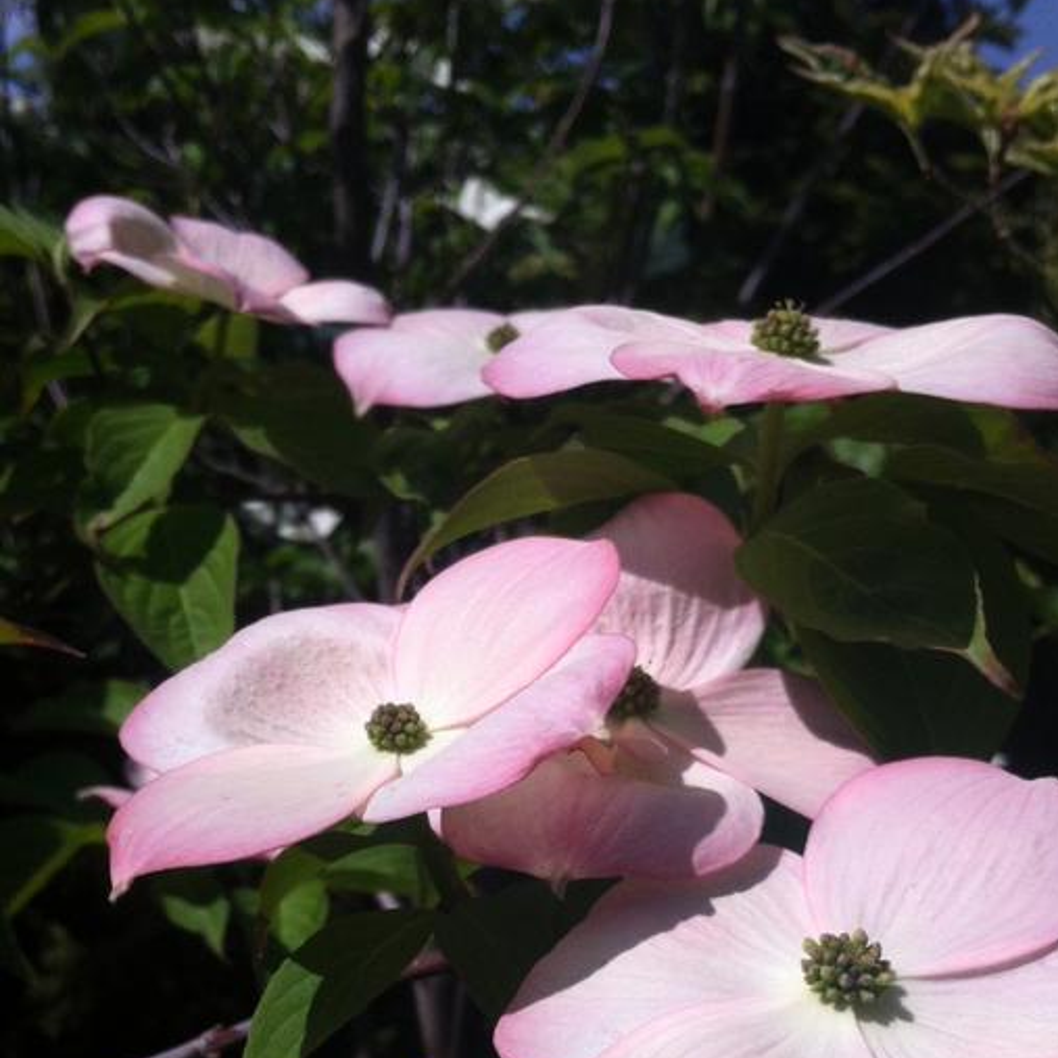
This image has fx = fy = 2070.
What depth does the camera see the thin twig @ column 921, row 245 at? 0.736 metres.
